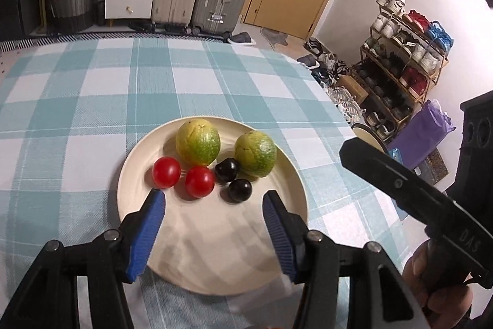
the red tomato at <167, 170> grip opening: 3.2 cm
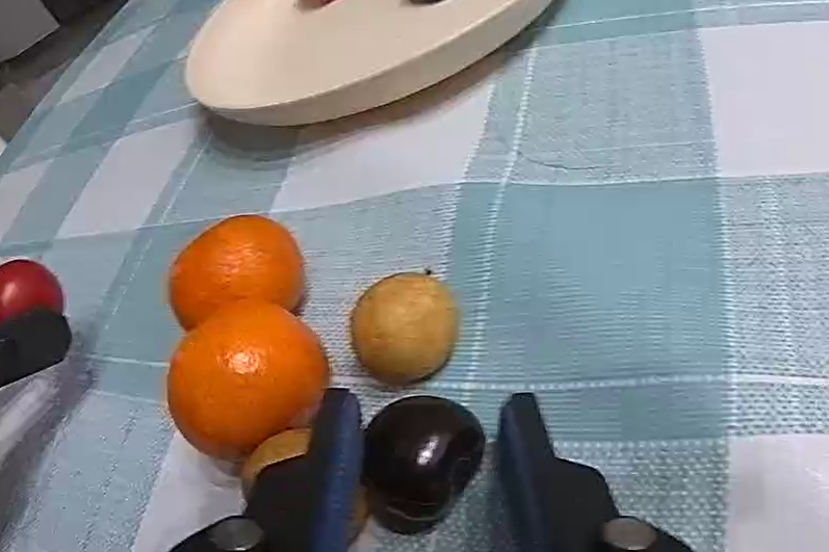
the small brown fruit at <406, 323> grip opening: 2.8 cm
